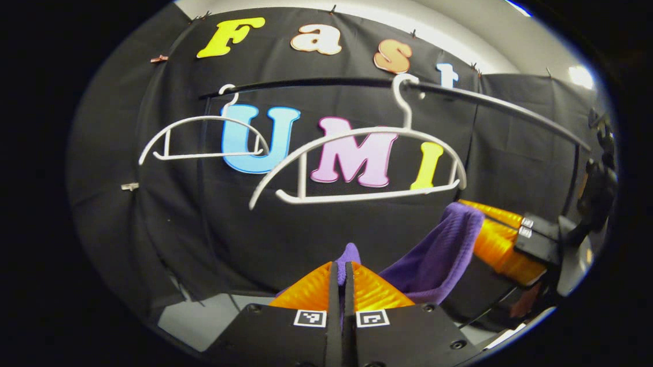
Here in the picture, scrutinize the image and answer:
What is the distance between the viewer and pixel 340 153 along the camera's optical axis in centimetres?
75.0

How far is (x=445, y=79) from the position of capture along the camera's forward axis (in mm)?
726

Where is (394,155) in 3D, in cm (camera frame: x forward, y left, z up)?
(80.0, -31.3, 14.8)

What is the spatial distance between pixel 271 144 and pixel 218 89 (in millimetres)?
382

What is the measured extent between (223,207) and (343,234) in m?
0.58

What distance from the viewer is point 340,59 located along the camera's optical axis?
64.3cm

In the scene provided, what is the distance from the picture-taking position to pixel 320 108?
69.8 cm

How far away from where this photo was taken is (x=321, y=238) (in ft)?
2.77

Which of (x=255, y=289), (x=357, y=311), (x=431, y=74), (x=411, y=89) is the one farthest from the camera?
(x=255, y=289)

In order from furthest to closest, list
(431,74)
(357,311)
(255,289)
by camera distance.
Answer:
(255,289)
(431,74)
(357,311)

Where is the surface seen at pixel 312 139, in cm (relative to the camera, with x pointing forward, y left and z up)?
(72.9, 6.0, 20.2)

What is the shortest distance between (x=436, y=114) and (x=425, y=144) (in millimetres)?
213

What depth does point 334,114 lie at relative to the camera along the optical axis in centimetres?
71.4

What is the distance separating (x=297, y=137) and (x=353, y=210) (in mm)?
434

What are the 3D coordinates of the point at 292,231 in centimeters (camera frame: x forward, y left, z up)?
(81.4, 15.6, -25.0)

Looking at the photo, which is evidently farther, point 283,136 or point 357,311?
point 283,136

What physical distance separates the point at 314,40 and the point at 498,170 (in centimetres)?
127.7

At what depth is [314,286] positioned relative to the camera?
0.329 ft

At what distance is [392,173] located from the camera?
0.82 m

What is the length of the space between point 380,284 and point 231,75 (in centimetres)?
87.9

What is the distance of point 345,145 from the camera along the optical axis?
0.74m

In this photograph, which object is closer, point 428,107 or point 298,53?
point 298,53

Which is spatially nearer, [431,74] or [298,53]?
[298,53]
